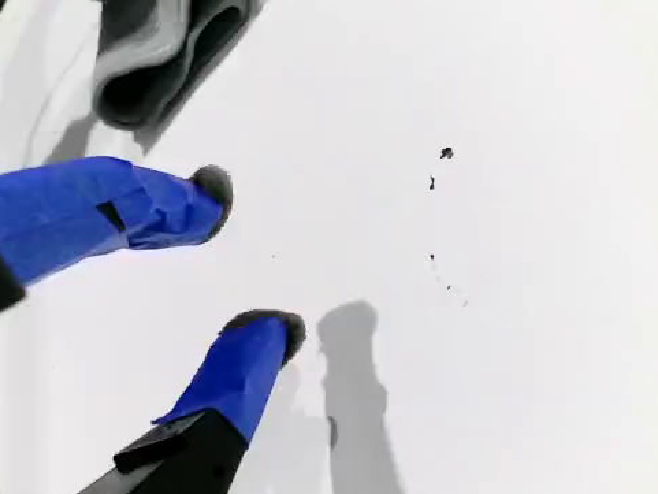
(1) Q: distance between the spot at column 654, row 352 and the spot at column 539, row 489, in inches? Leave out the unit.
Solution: 1.4
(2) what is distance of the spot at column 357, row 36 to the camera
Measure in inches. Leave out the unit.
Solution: 8.2
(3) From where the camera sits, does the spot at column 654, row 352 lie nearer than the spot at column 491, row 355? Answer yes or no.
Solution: Yes.
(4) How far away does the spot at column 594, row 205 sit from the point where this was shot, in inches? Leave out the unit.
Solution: 5.4
